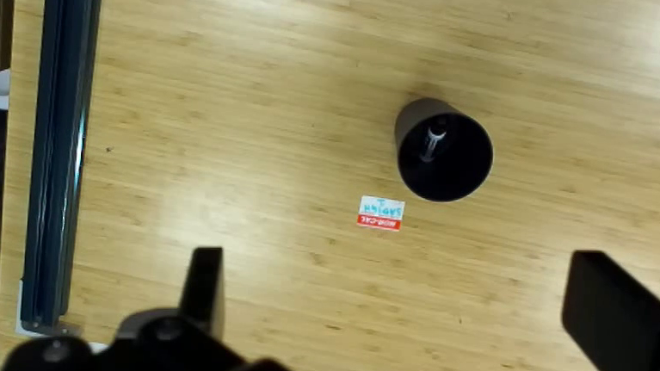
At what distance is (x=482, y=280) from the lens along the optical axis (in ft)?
2.608

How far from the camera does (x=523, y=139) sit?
735 millimetres

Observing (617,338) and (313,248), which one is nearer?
(617,338)

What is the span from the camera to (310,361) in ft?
2.747

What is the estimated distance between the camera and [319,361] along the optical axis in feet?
2.746

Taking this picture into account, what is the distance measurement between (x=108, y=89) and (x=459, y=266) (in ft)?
1.545

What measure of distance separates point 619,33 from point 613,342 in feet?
2.081

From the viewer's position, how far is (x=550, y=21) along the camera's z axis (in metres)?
0.691

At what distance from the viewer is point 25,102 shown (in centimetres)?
70.8

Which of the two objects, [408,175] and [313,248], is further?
[313,248]

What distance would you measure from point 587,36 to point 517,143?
13.2 cm

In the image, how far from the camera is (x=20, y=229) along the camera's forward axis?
29.61 inches

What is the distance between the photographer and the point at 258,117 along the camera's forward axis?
72.6 cm

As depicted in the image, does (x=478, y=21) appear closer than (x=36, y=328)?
Yes

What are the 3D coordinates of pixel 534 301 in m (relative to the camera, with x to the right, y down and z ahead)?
(0.252, 0.145, 0.804)

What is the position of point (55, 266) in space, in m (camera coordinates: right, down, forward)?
(-0.341, 0.101, 0.758)
